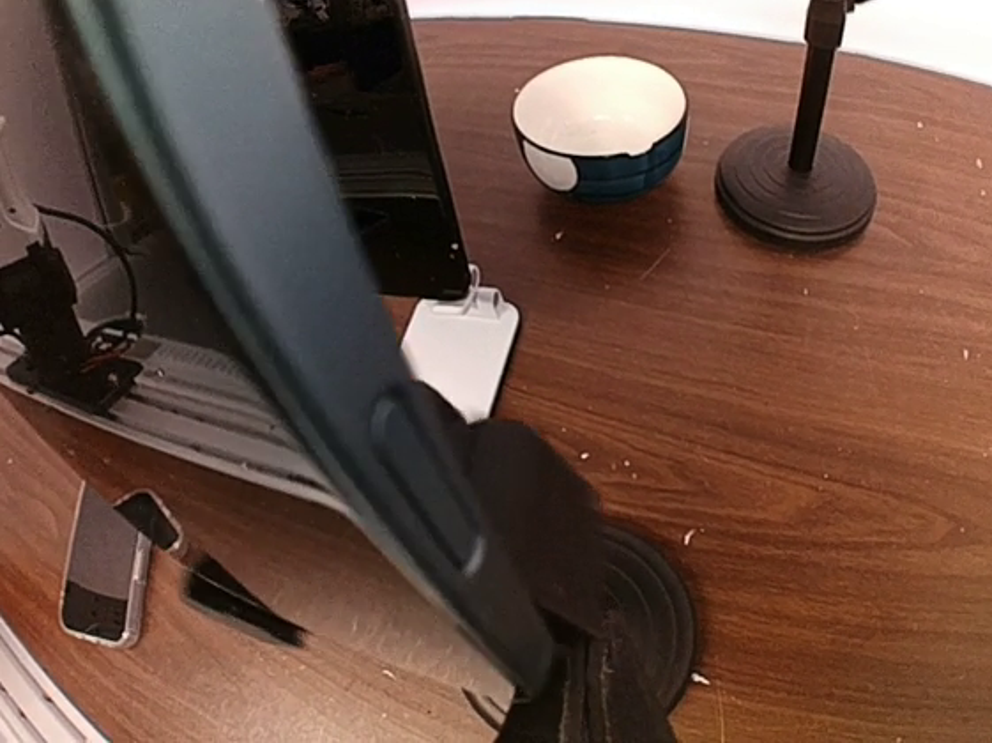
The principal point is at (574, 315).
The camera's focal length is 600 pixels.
With axes x right, y down, z forward, give the vector in mm that goes from the camera to the phone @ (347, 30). (-80, -99, 184)
